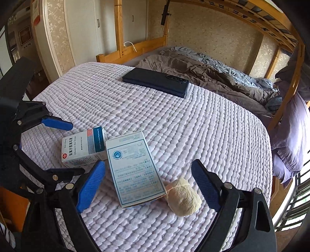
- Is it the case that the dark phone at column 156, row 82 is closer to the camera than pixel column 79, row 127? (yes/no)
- no
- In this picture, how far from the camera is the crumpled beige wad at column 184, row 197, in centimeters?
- 10.9 cm
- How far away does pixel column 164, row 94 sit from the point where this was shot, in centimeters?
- 25.4 cm
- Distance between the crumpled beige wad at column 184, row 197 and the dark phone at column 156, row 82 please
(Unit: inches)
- 9.5 in
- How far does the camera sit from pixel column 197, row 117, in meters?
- 0.219 m
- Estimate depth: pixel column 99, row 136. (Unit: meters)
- 0.153 m
